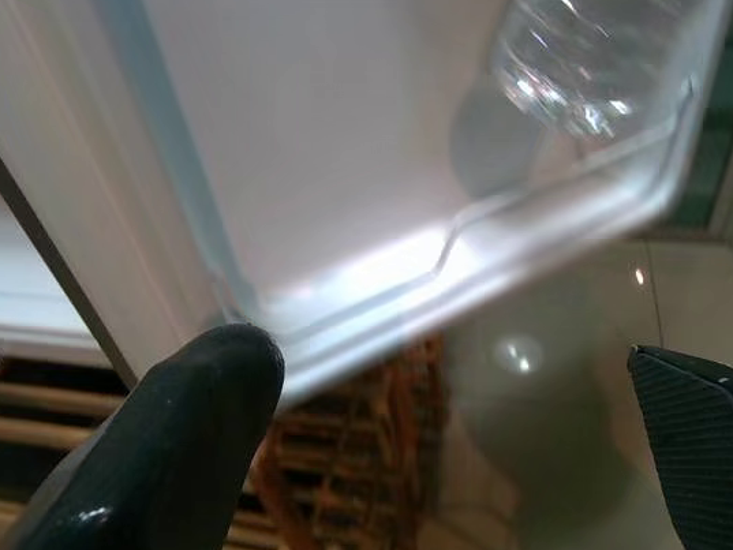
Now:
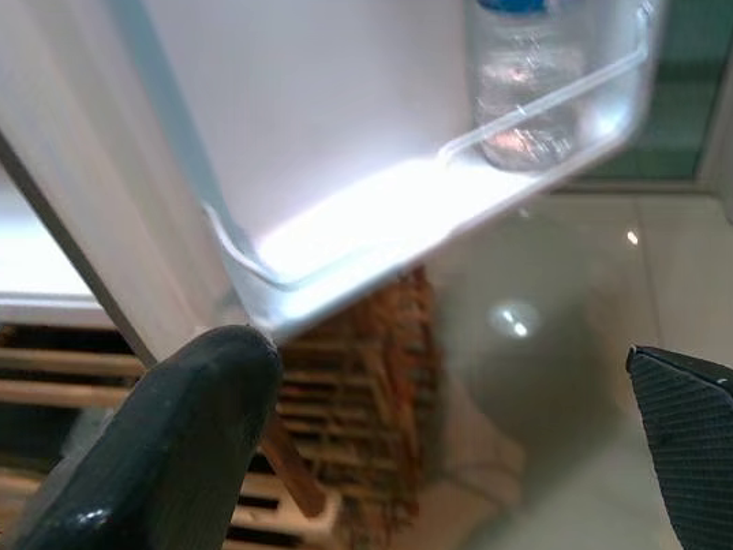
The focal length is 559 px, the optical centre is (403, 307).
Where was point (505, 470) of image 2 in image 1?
[506, 517]
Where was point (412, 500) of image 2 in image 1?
[411, 544]
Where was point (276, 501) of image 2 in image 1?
[273, 548]
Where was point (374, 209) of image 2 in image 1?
[393, 264]
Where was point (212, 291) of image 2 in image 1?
hidden
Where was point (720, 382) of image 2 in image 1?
on the gripper
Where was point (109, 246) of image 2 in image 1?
[120, 298]
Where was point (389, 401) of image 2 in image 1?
[392, 444]
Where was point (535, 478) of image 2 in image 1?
[537, 527]
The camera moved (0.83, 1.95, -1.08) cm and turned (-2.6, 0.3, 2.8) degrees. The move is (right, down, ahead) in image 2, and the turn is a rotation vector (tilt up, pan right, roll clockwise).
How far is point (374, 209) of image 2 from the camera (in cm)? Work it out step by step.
Match in image 1: (393, 264)
Lens distortion: small
Corrected for the turn = (393, 264) rotated by (2.6, -0.3, -2.8) degrees = (387, 239)
Disparity in y = 239 - 209 = 30 px
Pixels from centre = 239 - 307 = -68 px
Depth = (focal length × move down - pixels from centre × move ahead) / disparity = (559 × 1.95 - (-68) × (-1.08)) / 30 = (1090.05 - 73.44) / 30 = 1016.61 / 30 = 33.9 cm
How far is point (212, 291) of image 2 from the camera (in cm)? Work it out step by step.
Match in image 1: hidden, so can't triangulate
Depth by eye ≈ 27.1 cm
